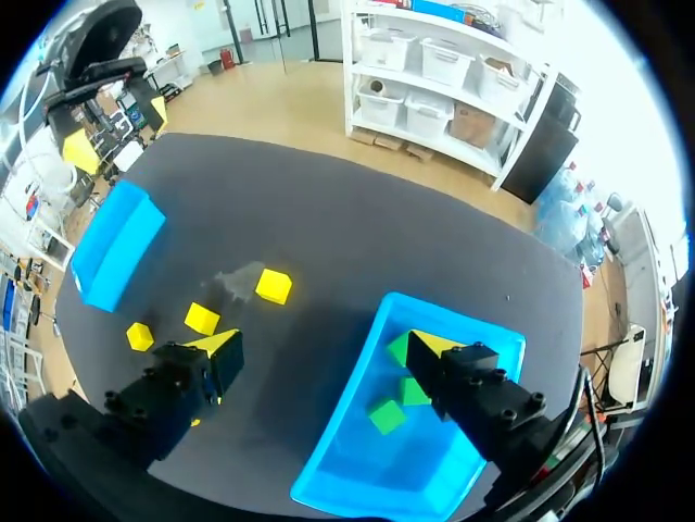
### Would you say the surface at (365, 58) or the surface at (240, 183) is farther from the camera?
the surface at (365, 58)

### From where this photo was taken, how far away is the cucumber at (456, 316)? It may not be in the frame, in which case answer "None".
None

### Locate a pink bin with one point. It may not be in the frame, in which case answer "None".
None

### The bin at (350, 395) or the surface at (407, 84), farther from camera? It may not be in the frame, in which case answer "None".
the surface at (407, 84)

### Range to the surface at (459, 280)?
around 271 mm

